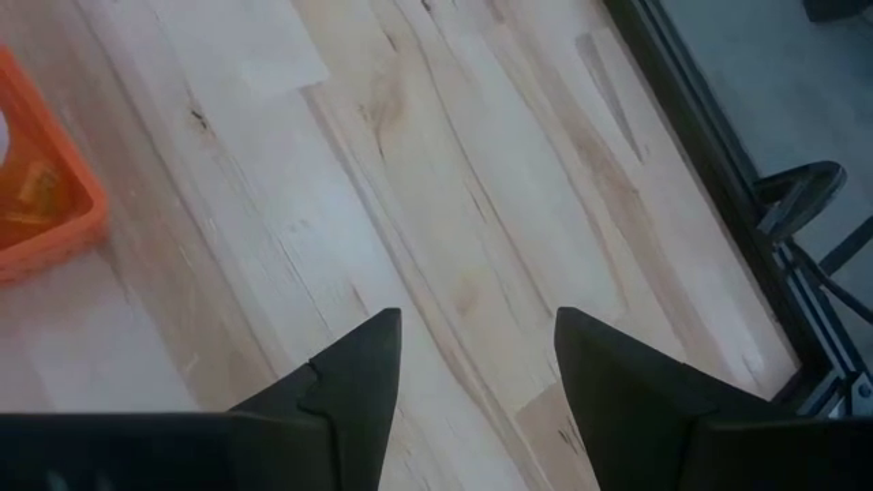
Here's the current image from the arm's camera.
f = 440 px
fingertip centering move for the orange basket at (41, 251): left by 6 inches, up by 0 inches
the orange basket distance from viewpoint: 6 inches
